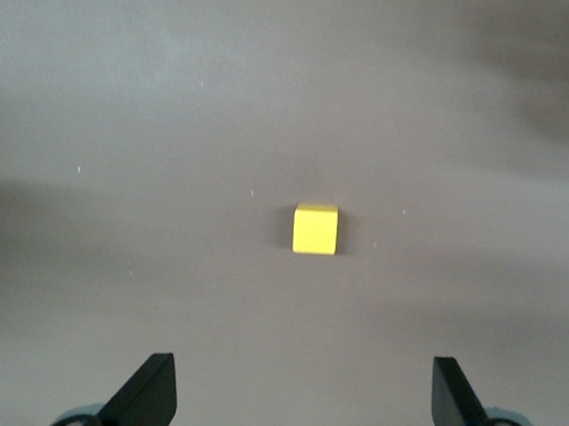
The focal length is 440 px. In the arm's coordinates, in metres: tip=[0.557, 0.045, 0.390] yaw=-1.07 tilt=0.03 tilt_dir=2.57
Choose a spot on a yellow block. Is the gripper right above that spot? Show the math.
Yellow block: at (315, 220)
Where the gripper would land: (333, 221)
Offset right in the picture ≈ -0.020 m
Offset up in the picture ≈ 0.002 m
Picture right, in the arm's axes = (cos(yaw), sin(yaw)) = (cos(-1.07), sin(-1.07)) = (0.480, -0.877)
Picture up, in the arm's axes = (-sin(yaw), cos(yaw)) = (0.877, 0.480)
Move = offset right · picture right + offset up · picture up = -0.020 · (0.480, -0.877) + 0.002 · (0.877, 0.480) = (-0.008, 0.018) m
Goal = tip + move = (0.557, 0.045) + (-0.008, 0.018) = (0.549, 0.063) m
Length of the move = √((-0.008)² + 0.018²) = 0.01970 m
Lined up (within 0.02 m)? 0.01970 < 0.02, so yes
